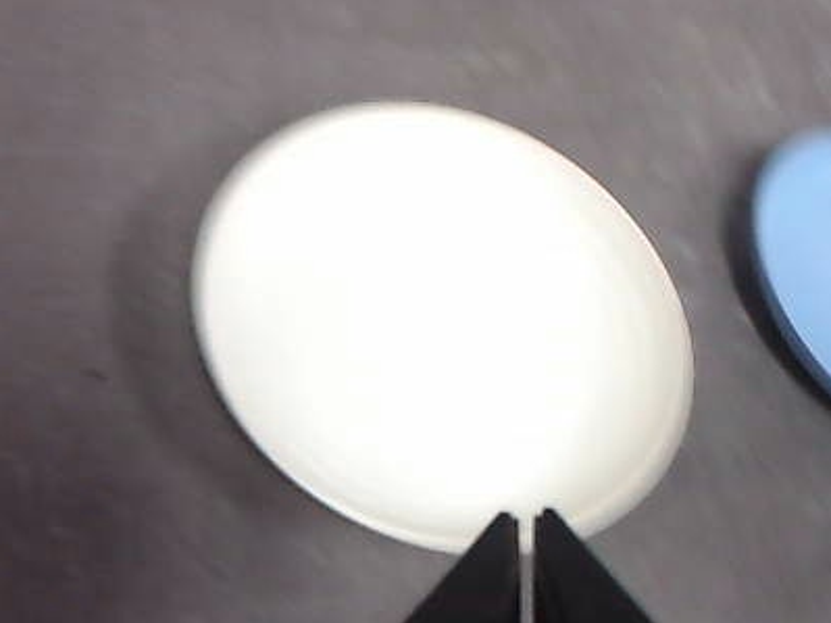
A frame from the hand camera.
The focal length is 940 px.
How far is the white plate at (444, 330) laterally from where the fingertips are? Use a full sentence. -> The lateral move that lines the hand up with the white plate is 3.6cm to the left.
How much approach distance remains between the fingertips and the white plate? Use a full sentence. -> Moving straight along its axis, the tool tip reaches the level of the white plate after 26.3cm.
